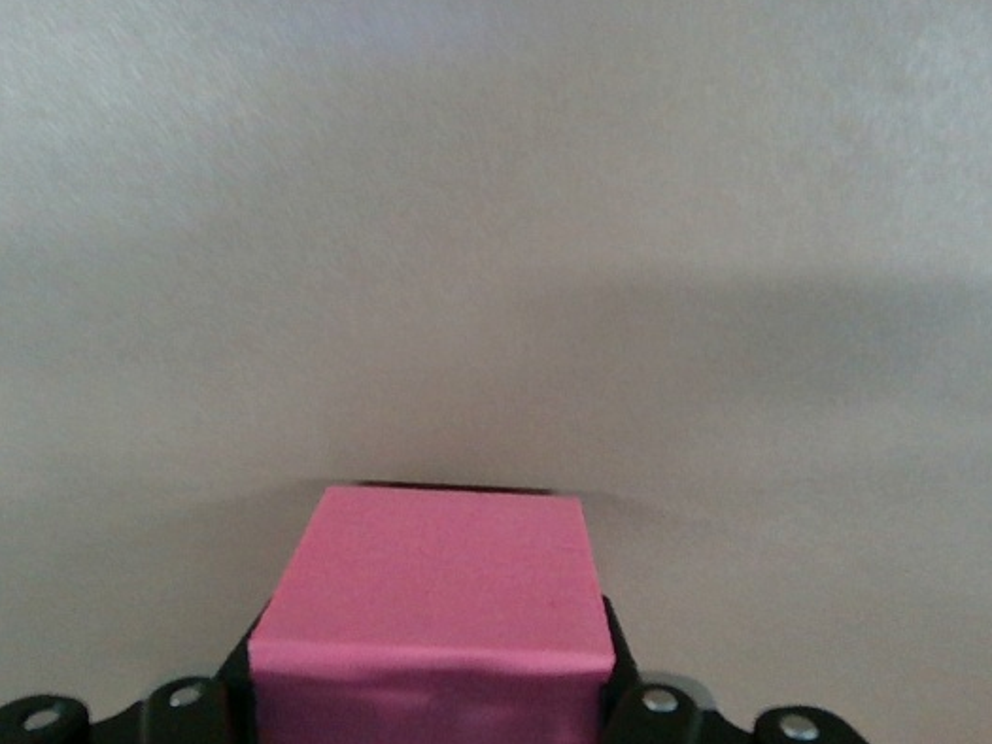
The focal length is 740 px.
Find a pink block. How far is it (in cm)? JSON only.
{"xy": [433, 648], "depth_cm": 11.9}
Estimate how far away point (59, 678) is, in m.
0.191
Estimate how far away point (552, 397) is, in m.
0.171
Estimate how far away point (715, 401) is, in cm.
17.1
